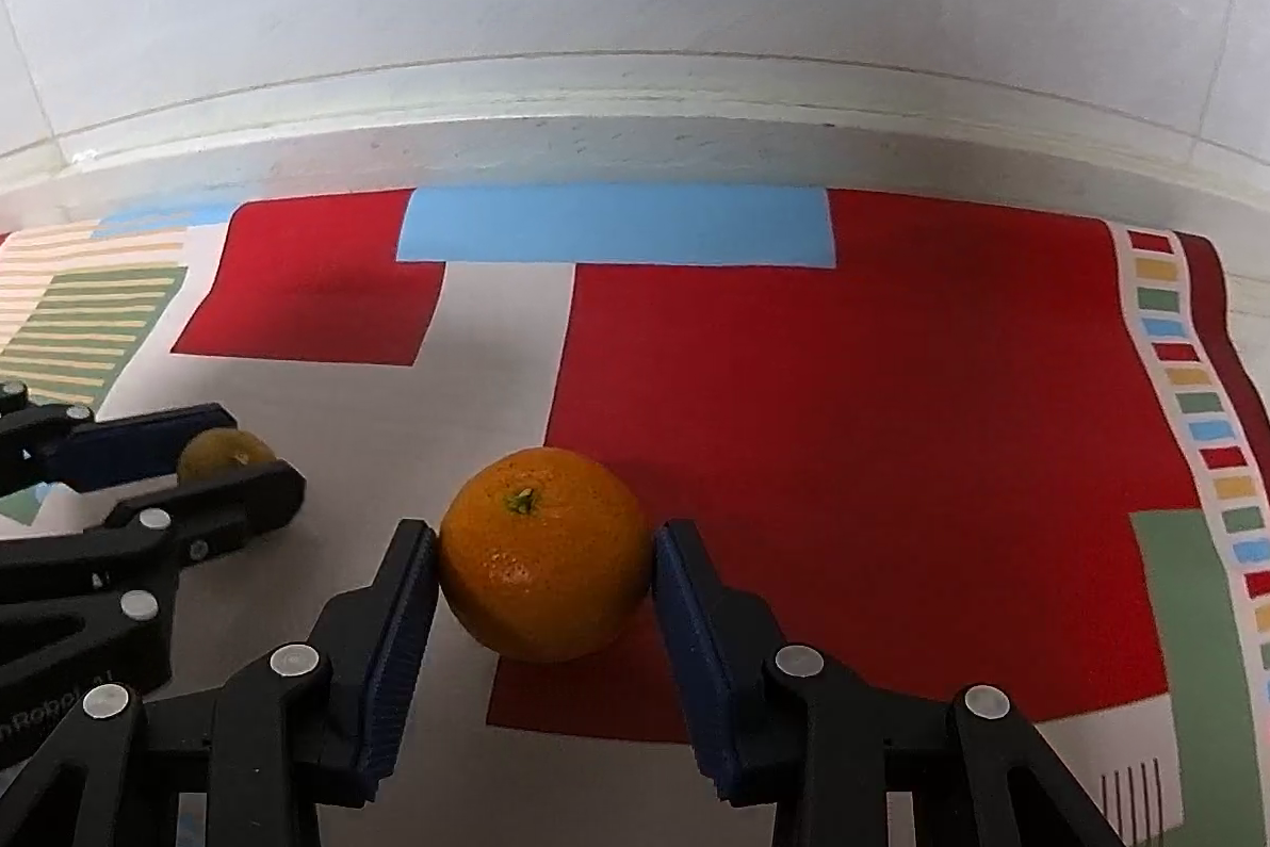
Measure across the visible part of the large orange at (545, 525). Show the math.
Physical size ≈ 3.9 cm
Edge pixels: (545, 446), (545, 664)
Size in the image = 664 - 446 = 218 px
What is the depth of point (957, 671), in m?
0.117
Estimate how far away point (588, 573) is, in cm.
10.2
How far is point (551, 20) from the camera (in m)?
0.222
